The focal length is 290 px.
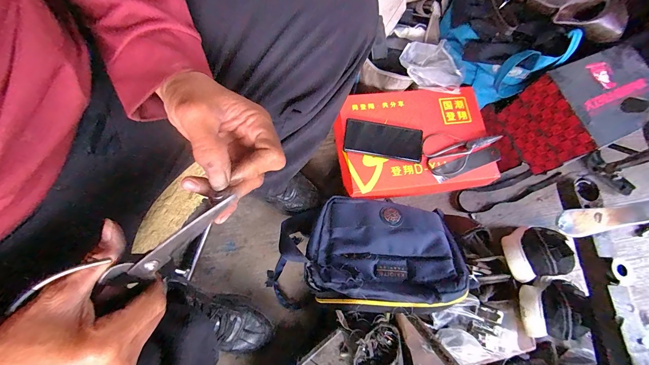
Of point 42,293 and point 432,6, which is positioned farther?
point 432,6

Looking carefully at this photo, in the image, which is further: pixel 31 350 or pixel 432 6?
pixel 432 6

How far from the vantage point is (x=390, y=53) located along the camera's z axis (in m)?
0.65

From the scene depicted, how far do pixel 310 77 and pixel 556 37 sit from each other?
1.620 ft

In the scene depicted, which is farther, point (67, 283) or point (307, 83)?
point (307, 83)

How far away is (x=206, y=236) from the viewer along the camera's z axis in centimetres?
61.1

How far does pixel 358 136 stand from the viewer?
562 mm

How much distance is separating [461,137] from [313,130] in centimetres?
31.6

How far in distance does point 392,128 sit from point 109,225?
1.576ft

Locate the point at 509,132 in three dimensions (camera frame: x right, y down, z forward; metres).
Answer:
(0.395, -0.106, 0.618)

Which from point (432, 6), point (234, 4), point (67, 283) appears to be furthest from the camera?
point (432, 6)

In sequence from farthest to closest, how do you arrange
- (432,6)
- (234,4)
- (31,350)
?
(432,6)
(234,4)
(31,350)

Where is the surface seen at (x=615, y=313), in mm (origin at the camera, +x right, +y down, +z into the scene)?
(219, 98, 218)

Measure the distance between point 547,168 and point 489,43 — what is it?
10.66 inches

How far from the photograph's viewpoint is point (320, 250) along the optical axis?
0.54 m

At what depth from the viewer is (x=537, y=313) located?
47.8 centimetres

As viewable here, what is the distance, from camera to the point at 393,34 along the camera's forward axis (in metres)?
0.63

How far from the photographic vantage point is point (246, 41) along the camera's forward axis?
294 millimetres

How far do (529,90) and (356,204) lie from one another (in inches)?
15.49

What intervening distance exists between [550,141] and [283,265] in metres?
0.58

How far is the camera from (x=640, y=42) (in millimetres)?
542

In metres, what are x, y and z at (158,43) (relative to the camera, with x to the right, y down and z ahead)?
(-0.140, -0.117, 0.244)

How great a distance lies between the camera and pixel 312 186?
0.61m
